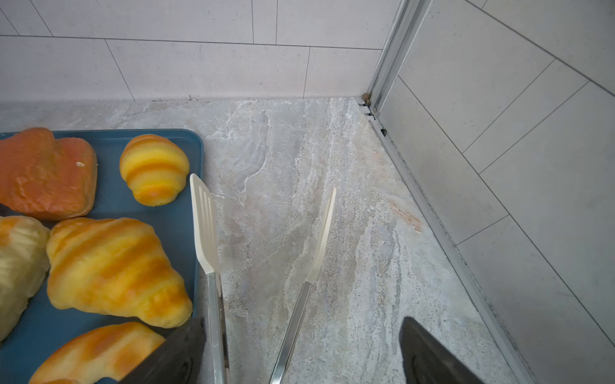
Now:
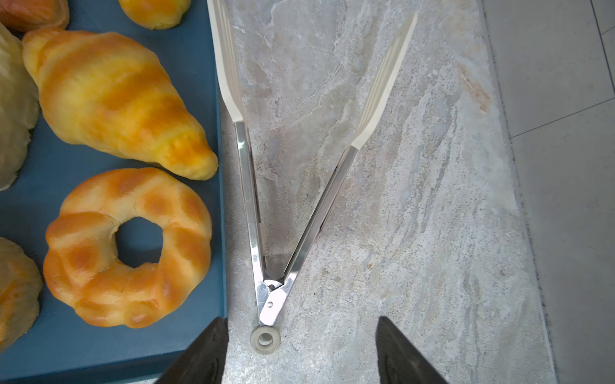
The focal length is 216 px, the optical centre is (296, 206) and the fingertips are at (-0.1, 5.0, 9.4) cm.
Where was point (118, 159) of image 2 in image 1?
[101, 316]
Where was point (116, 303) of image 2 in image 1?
out of view
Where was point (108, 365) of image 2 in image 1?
out of view
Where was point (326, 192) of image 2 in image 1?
[289, 327]
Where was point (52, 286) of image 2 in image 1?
out of view
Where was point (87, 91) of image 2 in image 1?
[90, 267]
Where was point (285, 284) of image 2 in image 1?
out of view
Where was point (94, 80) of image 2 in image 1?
[98, 258]
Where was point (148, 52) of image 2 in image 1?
[146, 226]
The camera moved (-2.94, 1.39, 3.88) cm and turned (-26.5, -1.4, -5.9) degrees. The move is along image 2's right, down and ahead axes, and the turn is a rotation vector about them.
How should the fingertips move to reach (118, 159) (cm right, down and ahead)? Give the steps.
In image 1: (101, 316)
Lens distortion: small, but non-square pixels can throw off triangulation
Depth by eye ≈ 17.8 cm
Right of the camera ≈ -14.7 cm
Down from the camera ≈ -3.7 cm
From the fingertips = (right, down, depth) − fingertips = (-14.7, -3.7, 17.8) − (-0.1, 5.0, 9.4) = (-14.6, -8.7, 8.4) cm
Would the fingertips close on that exact spot? no
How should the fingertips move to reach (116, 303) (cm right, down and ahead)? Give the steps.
In image 1: out of view, so can't triangulate
Depth by eye ≈ 14.5 cm
Right of the camera ≈ -12.1 cm
Down from the camera ≈ 6.0 cm
From the fingertips = (right, down, depth) − fingertips = (-12.1, 6.0, 14.5) − (-0.1, 5.0, 9.4) = (-12.0, 1.0, 5.1) cm
Would the fingertips close on that exact spot? no
